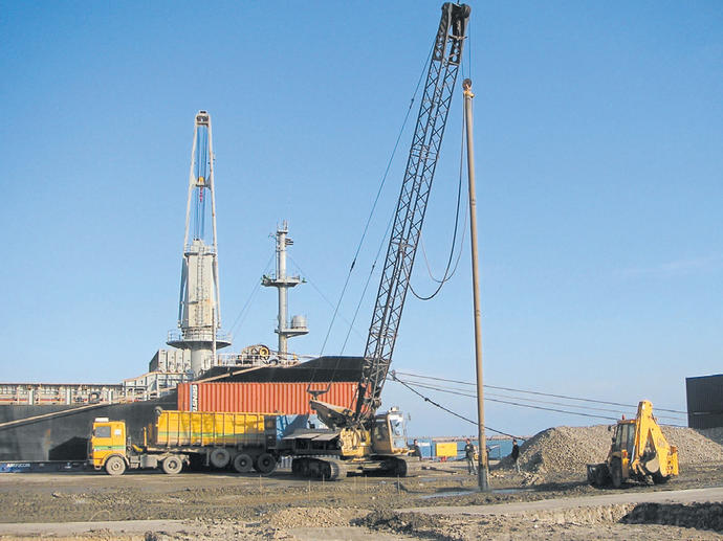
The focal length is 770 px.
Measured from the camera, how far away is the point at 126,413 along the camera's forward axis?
47312 mm

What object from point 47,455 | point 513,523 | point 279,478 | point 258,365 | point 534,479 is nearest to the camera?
point 513,523

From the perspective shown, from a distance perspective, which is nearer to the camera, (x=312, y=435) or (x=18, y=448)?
(x=312, y=435)

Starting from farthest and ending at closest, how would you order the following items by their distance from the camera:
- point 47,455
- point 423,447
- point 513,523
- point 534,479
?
1. point 423,447
2. point 47,455
3. point 534,479
4. point 513,523

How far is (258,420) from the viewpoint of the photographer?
128 ft

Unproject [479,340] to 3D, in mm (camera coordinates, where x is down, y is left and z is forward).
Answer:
(2190, -3677, 24141)

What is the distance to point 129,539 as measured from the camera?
51.7 feet

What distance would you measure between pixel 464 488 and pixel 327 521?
10.8 meters

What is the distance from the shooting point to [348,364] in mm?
50656

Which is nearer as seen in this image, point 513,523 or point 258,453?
point 513,523

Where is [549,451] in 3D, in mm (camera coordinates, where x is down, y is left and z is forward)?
(8132, -8437, 34719)

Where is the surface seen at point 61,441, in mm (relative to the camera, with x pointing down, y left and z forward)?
(10144, 17830, 45969)

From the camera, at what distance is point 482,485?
2411cm

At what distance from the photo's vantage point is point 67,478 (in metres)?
34.8

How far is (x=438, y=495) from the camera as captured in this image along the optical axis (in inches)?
978

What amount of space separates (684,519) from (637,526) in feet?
5.31

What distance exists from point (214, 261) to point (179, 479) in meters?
31.5

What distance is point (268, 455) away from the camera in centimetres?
3803

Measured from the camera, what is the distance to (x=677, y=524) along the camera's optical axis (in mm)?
17781

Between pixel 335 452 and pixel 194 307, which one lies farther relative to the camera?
pixel 194 307

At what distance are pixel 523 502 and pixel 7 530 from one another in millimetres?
12483

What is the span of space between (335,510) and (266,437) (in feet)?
66.3

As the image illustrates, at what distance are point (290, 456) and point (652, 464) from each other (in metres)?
18.2
